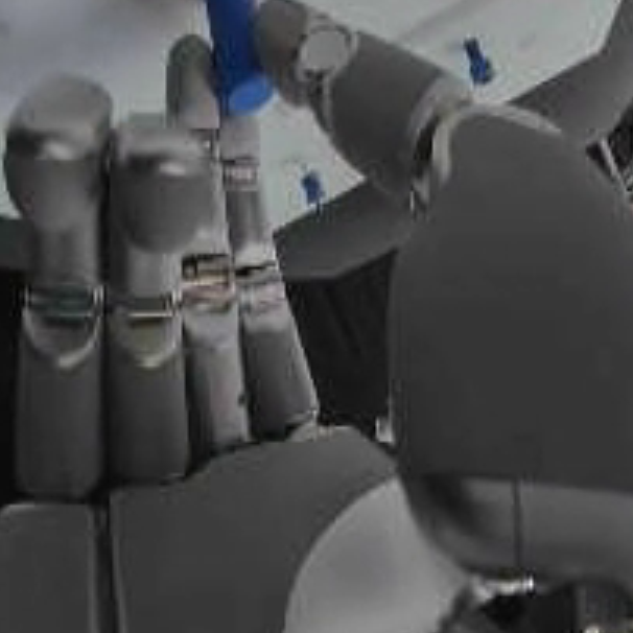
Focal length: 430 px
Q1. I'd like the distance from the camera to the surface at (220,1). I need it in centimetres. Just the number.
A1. 10.5

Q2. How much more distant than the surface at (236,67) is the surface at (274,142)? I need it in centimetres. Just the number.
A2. 14.5

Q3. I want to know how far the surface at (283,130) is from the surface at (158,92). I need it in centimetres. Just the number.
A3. 8.7

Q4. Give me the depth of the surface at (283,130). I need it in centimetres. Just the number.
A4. 23.4

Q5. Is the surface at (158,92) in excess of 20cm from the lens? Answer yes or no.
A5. No.

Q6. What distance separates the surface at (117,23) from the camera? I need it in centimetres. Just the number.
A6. 12.1

